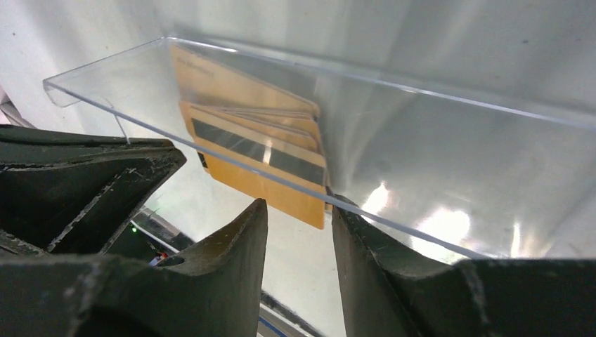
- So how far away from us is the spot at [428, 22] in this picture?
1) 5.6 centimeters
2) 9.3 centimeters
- 2
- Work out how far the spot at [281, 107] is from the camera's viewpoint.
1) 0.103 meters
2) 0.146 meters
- 2
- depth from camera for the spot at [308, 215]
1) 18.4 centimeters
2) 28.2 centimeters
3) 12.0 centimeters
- 1
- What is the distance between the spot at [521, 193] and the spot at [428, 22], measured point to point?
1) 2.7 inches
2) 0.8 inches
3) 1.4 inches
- 1
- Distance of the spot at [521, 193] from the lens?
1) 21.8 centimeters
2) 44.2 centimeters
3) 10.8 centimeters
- 3
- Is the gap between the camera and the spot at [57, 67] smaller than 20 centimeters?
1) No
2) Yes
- 1
